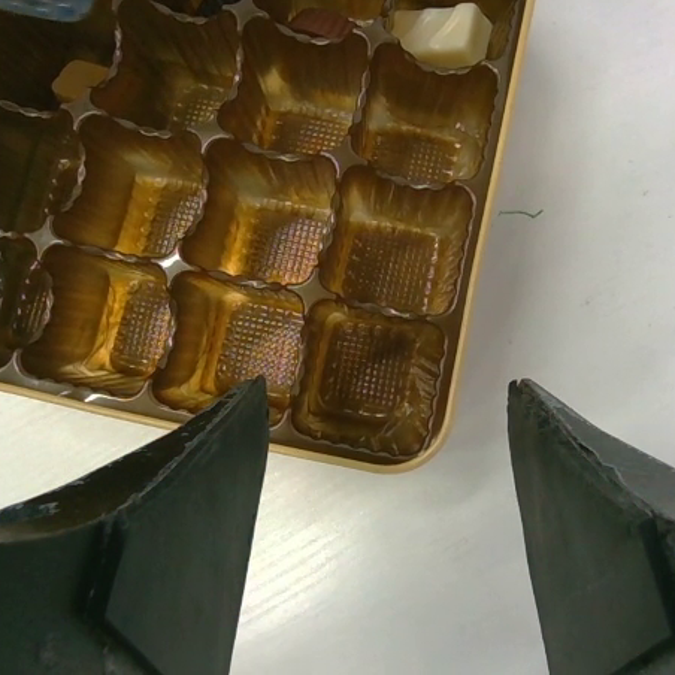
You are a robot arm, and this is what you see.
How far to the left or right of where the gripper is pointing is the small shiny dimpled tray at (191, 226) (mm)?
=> Something like 61 mm left.
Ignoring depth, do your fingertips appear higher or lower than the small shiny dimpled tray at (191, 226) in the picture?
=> In the picture, the fingertips appear lower than the small shiny dimpled tray at (191, 226).
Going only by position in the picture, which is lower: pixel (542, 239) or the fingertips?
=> The fingertips are lower in the picture.
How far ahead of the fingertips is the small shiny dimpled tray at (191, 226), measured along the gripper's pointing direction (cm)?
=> Around 6.8 cm to go.
